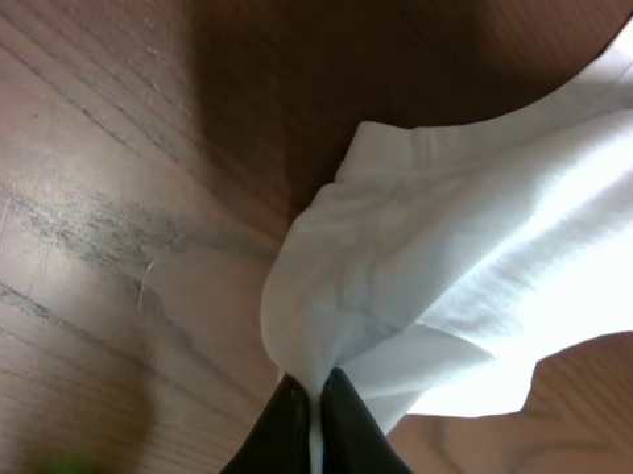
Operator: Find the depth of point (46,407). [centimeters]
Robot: 18.1
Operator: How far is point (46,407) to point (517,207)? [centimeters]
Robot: 22.3
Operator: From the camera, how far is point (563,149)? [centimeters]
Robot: 19.0
